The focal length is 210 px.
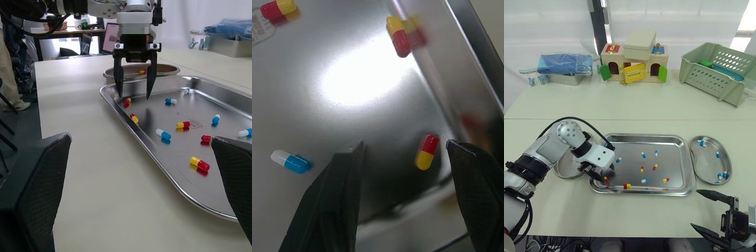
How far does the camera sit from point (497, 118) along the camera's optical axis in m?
0.094

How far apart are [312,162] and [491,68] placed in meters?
0.105

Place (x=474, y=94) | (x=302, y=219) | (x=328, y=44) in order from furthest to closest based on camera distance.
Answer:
1. (x=328, y=44)
2. (x=474, y=94)
3. (x=302, y=219)

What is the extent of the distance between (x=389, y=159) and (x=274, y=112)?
71 millimetres

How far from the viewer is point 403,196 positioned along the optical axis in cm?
11.4

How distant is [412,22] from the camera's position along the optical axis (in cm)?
11.6

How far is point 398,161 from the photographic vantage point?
115 mm

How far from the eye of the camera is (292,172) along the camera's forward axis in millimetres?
120

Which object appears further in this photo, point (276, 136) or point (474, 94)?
point (276, 136)

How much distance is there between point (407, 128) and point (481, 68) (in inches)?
1.89

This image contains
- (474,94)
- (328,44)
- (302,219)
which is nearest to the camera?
(302,219)

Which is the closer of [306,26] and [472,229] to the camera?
[472,229]

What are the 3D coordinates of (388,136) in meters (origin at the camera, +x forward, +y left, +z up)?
(0.116, -0.006, -0.006)

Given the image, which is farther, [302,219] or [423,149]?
[423,149]

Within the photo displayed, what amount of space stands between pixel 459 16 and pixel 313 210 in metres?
0.102

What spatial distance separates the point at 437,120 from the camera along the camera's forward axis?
0.115 m

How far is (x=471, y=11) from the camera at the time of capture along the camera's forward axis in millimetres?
94

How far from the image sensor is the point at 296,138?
0.394ft

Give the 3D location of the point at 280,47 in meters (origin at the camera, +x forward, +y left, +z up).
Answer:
(0.123, 0.057, 0.046)

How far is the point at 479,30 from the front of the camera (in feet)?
0.308

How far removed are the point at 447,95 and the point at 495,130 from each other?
0.031 metres

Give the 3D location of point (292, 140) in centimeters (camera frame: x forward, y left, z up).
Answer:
(12.0, 4.9, -0.9)
